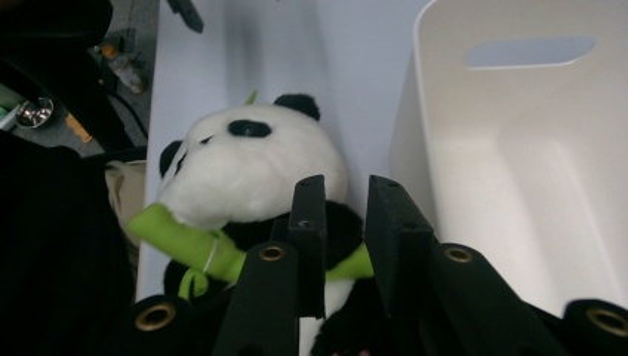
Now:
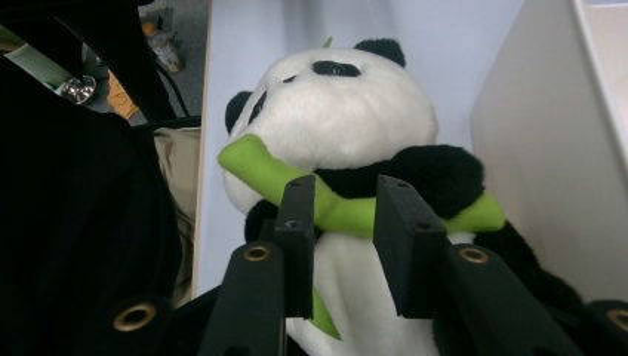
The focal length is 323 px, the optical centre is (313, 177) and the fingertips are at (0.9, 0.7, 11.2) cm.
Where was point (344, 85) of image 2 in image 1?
[251, 147]
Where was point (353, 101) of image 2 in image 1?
[257, 163]
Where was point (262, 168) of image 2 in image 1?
[166, 234]
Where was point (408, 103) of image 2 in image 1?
[311, 159]
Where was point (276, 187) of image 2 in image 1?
[179, 250]
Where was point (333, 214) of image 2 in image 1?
[232, 269]
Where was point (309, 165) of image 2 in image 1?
[221, 219]
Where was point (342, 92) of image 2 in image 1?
[248, 155]
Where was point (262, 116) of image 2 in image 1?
[181, 175]
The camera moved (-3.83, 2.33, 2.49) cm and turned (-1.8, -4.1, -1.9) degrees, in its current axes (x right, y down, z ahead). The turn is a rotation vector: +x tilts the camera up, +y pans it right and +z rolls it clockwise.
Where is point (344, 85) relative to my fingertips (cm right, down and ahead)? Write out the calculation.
Same point in image 1: (251, 147)
Lens distortion: small
With the camera's turn undone = (251, 147) rotated by (1.8, 4.1, 1.9) degrees = (276, 135)
Parallax in x = 276 − 344 = -68 px
Pixels from centre = 276 − 313 = -37 px
Depth = (focal length × move right − pixels from centre × move ahead) ÷ parallax = (323 × (-3.83) − (-37) × 2.49) ÷ (-68) = (-1237.09 − (-92.13)) ÷ (-68) = -1144.96 ÷ (-68) = 16.8 cm
Right of the camera = (x − centre x) × depth ÷ focal length = (344 − 313) × 16.8 ÷ 323 = 1.6 cm
Down from the camera = (y − centre y) × depth ÷ focal length = (85 − 177) × 16.8 ÷ 323 = -4.8 cm
From the fingertips = (right, down, depth) − fingertips = (1.6, -4.8, 16.8) − (0.9, 0.7, 11.2) = (0.7, -5.5, 5.6) cm
Between the fingers? no
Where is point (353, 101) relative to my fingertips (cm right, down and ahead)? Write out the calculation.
Same point in image 1: (257, 163)
Lens distortion: small
With the camera's turn undone = (257, 163) rotated by (1.8, 4.1, 1.9) degrees = (281, 152)
Parallax in x = 281 − 353 = -72 px
Pixels from centre = 281 − 313 = -32 px
Depth = (focal length × move right − pixels from centre × move ahead) ÷ parallax = (323 × (-3.83) − (-32) × 2.49) ÷ (-72) = (-1237.09 − (-79.68)) ÷ (-72) = -1157.41 ÷ (-72) = 16.1 cm
Right of the camera = (x − centre x) × depth ÷ focal length = (353 − 313) × 16.1 ÷ 323 = 2.0 cm
Down from the camera = (y − centre y) × depth ÷ focal length = (101 − 177) × 16.1 ÷ 323 = -3.8 cm
From the fingertips = (right, down, depth) − fingertips = (2.0, -3.8, 16.1) − (0.9, 0.7, 11.2) = (1.1, -4.5, 4.9) cm
Between the fingers? no
